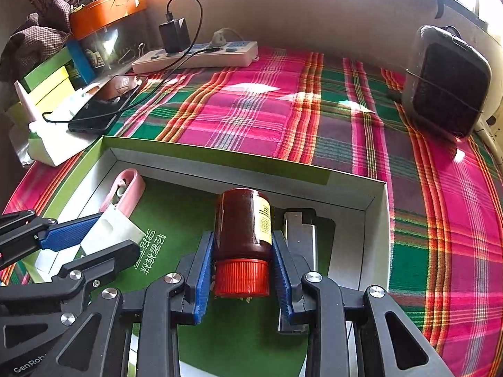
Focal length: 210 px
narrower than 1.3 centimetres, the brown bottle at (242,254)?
No.
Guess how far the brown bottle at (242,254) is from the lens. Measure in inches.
Roughly 3.9 inches.
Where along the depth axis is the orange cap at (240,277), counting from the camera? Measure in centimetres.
Roughly 9.3 centimetres.
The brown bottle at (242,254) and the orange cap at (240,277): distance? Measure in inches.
Roughly 0.5 inches.
